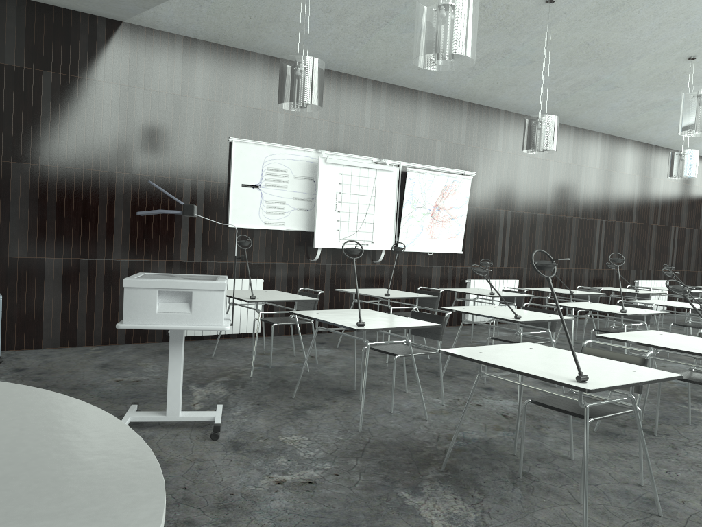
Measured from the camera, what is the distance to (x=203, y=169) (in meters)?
6.61

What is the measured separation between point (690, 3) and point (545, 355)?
5.89 meters

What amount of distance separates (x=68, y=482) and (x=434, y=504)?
2.09 m

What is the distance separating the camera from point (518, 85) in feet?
27.7

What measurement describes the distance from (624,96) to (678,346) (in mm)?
6674

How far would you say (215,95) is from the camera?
667cm

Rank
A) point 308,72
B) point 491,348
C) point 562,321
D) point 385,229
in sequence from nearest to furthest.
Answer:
point 562,321
point 491,348
point 308,72
point 385,229

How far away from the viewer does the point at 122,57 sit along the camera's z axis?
6.12 meters

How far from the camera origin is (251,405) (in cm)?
429

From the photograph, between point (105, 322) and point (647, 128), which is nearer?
point (105, 322)

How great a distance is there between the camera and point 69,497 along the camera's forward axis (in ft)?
3.42

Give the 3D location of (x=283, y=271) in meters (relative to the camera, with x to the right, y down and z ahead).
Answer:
(-0.80, 0.09, 7.24)

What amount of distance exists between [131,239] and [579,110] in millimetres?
7035

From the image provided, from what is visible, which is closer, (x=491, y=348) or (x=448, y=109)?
(x=491, y=348)

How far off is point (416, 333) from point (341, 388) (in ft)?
2.54

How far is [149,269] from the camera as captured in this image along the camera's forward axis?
6356mm

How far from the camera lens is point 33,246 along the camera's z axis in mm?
5731

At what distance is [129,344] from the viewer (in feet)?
20.7

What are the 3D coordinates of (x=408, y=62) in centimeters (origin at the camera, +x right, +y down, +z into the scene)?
(72, -248, 753)

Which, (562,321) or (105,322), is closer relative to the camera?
(562,321)

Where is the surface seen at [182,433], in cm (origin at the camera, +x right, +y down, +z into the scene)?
(-101, 101, 363)

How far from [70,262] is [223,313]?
3.18 metres

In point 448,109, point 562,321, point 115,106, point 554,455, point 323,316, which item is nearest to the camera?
point 562,321
